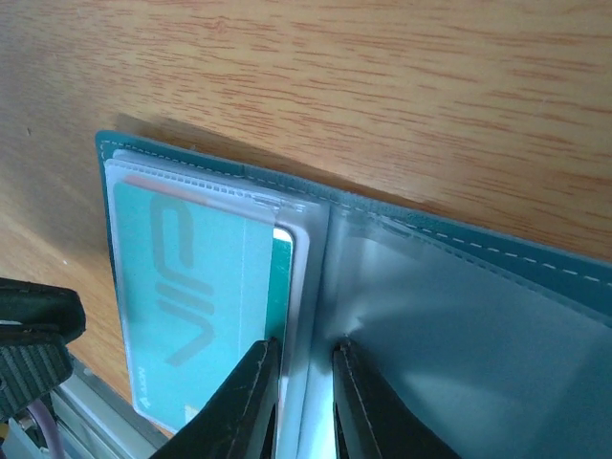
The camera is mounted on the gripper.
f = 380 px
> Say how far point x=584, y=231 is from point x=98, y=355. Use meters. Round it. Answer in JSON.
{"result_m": 0.21}
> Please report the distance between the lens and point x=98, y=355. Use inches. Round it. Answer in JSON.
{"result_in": 8}
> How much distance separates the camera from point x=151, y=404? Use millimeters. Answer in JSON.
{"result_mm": 126}
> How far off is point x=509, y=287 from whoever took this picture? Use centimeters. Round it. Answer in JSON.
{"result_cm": 7}
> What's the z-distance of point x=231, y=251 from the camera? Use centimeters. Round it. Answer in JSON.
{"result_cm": 9}
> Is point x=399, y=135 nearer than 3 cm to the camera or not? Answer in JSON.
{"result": false}
